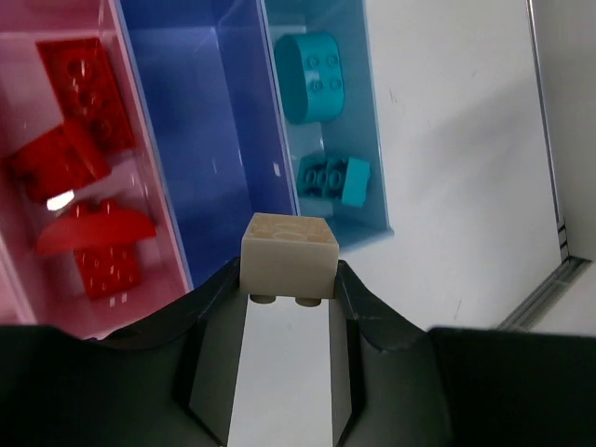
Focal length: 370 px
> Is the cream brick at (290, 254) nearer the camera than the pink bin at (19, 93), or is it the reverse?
Between the cream brick at (290, 254) and the pink bin at (19, 93), the lens is nearest to the cream brick.
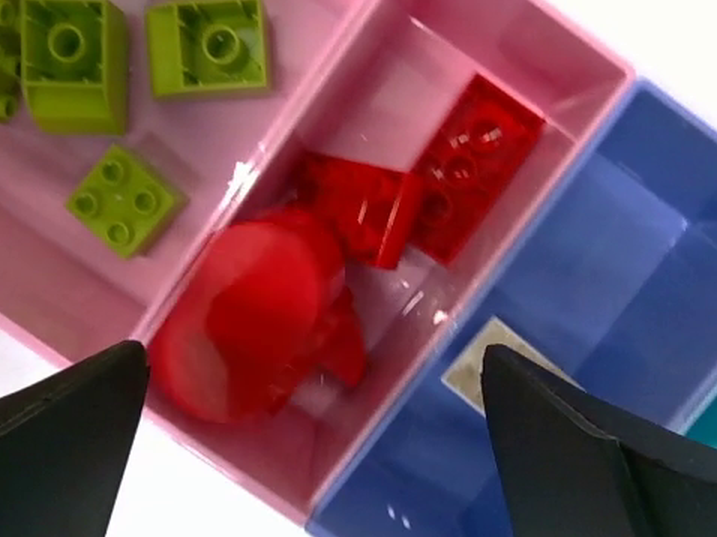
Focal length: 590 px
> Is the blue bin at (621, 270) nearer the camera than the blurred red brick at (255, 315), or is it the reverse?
Between the blue bin at (621, 270) and the blurred red brick at (255, 315), the lens is nearest to the blurred red brick.
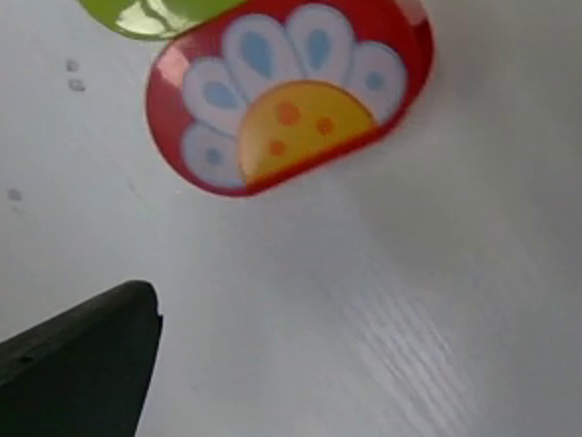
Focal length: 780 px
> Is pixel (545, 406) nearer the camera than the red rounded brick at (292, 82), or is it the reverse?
Between pixel (545, 406) and the red rounded brick at (292, 82), the lens is nearest to the red rounded brick at (292, 82).
